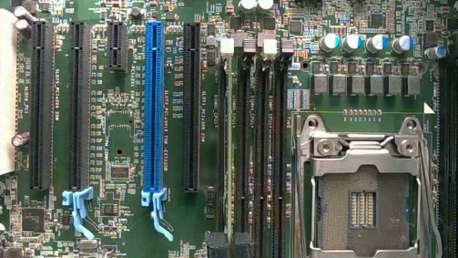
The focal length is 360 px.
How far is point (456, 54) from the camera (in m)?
0.191
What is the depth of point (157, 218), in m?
0.187
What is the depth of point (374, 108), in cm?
20.3
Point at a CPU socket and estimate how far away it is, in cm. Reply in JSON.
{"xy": [362, 201], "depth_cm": 20.0}
